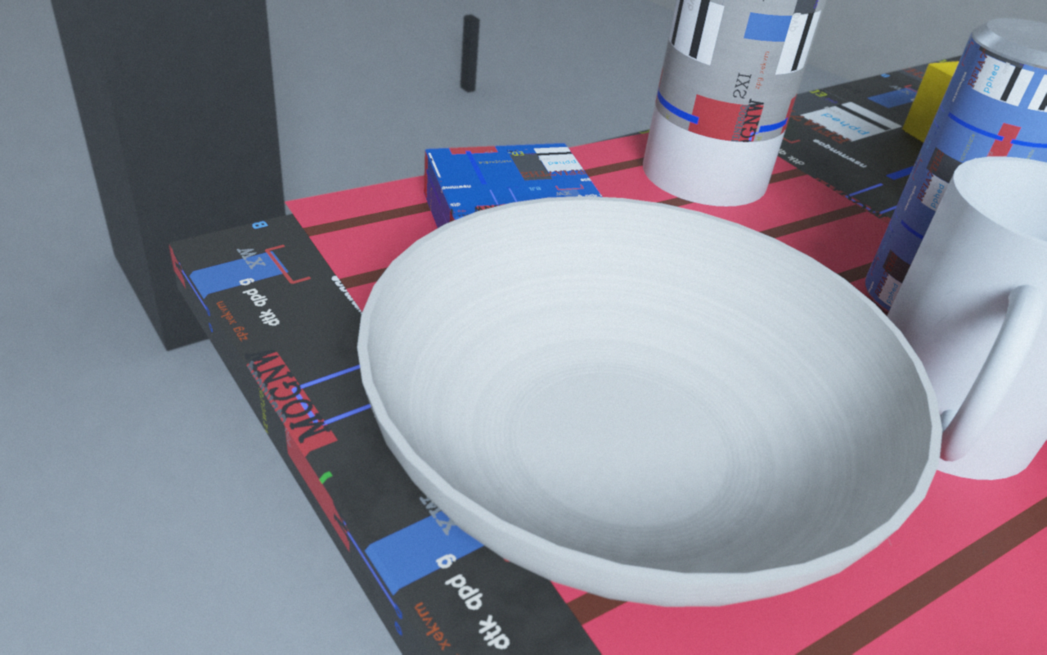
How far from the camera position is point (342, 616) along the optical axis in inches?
47.63

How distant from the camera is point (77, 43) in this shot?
1.399m

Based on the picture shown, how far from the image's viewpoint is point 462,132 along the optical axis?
2509 mm

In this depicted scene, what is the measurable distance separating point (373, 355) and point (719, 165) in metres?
0.264

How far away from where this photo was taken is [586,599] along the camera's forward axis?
0.262 meters

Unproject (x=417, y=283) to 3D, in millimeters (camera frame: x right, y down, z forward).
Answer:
(-40, -17, 315)

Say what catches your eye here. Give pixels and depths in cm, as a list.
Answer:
- bowl (647,399): 33.3 cm

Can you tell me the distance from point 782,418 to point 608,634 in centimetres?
11.6

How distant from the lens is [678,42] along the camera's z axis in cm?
44.1

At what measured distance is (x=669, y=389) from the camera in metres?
0.339

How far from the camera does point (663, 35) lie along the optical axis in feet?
11.148

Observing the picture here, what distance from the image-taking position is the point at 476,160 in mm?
430

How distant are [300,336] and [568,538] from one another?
0.149 meters

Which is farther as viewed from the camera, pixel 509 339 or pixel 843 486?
pixel 509 339

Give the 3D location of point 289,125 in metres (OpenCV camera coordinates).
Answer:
(-0.690, -0.593, 2.430)

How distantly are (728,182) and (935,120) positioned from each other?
122 mm

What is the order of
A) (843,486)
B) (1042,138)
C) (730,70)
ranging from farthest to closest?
(730,70) → (1042,138) → (843,486)

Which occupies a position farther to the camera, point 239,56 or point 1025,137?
point 239,56
